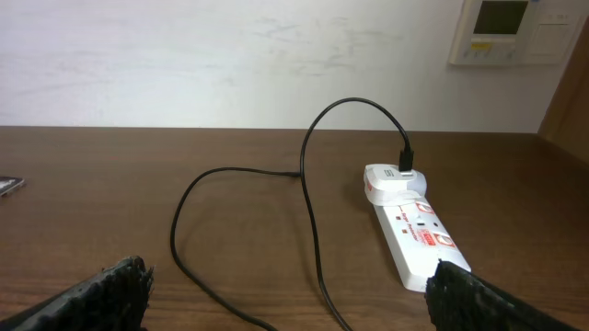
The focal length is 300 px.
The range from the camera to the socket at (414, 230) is 328 millimeters.
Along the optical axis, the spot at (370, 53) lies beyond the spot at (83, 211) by 175 millimeters.
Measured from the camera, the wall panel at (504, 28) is 530 millimeters away.
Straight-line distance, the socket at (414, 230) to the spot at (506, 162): 334 millimeters.
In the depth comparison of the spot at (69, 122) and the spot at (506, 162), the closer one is the spot at (506, 162).
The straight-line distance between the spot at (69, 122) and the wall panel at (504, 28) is 864 millimeters.
